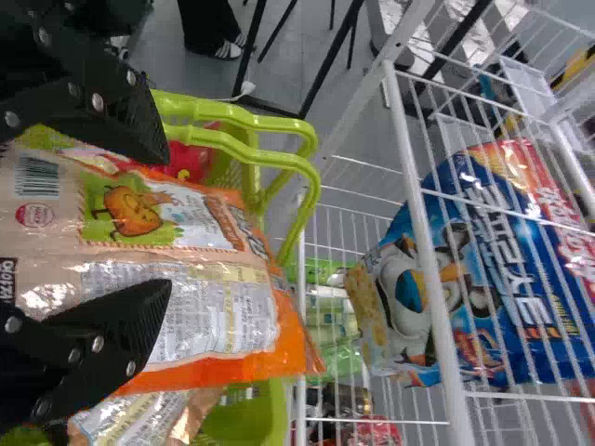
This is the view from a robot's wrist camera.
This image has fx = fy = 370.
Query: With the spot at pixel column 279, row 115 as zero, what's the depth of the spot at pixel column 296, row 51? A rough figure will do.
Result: approx. 34 cm
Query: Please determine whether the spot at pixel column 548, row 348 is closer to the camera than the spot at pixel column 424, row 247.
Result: nope
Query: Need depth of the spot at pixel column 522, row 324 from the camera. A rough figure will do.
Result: approx. 36 cm
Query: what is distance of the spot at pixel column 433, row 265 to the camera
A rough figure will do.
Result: approx. 27 cm
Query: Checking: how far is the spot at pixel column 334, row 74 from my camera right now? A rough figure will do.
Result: approx. 208 cm
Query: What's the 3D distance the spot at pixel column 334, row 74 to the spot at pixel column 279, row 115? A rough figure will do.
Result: approx. 55 cm
